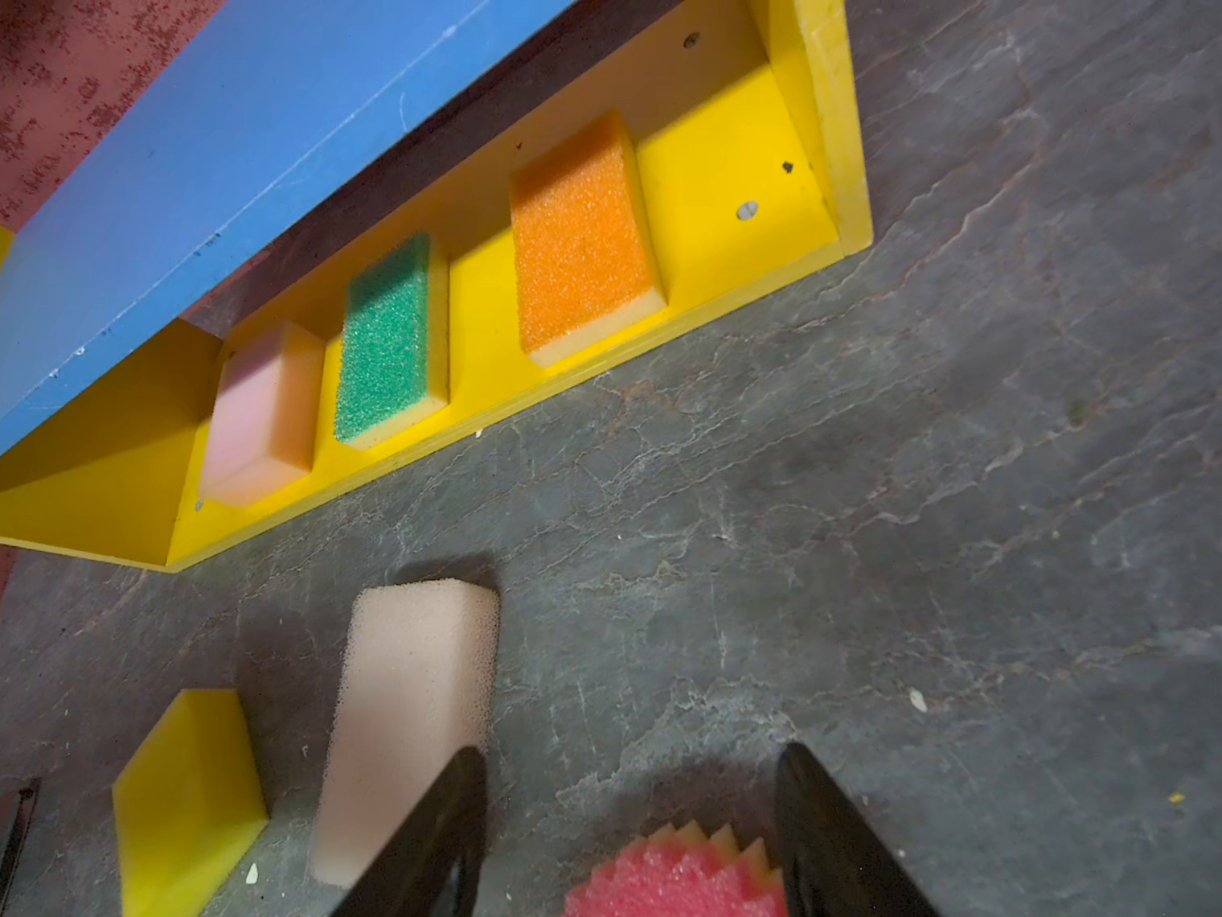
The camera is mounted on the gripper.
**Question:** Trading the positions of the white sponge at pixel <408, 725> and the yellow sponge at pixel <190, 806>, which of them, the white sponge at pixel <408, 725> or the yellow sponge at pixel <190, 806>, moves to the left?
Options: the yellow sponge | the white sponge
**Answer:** the white sponge

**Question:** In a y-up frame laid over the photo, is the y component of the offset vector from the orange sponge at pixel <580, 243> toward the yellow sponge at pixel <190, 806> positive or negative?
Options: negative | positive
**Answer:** negative

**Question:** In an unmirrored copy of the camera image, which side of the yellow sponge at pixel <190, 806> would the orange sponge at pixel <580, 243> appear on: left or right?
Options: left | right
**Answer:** right

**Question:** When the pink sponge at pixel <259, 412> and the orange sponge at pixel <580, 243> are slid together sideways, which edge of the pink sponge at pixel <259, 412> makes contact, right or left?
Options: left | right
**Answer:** right

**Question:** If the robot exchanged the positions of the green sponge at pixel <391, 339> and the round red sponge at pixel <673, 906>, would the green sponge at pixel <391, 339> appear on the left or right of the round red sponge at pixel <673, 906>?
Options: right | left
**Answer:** right

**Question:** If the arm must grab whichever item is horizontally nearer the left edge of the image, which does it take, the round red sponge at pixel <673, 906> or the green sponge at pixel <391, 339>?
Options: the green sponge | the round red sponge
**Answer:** the green sponge

